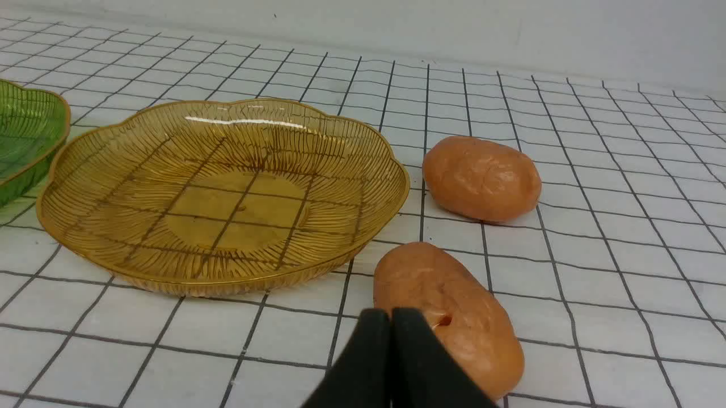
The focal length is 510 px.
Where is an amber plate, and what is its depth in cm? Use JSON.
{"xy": [220, 199], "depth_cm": 40.4}
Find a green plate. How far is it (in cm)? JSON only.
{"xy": [34, 109], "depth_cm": 44.6}
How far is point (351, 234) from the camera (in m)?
0.375
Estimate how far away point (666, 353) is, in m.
0.316
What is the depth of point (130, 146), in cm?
41.4
